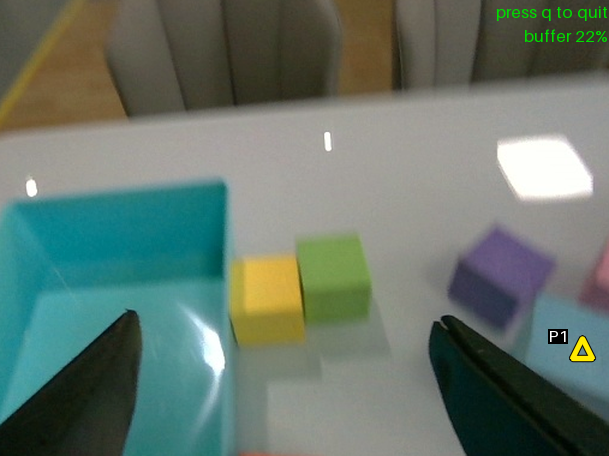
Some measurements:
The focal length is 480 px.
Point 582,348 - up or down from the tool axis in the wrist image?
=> Down
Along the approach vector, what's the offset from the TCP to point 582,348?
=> 0.192 m
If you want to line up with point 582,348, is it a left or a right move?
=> Right
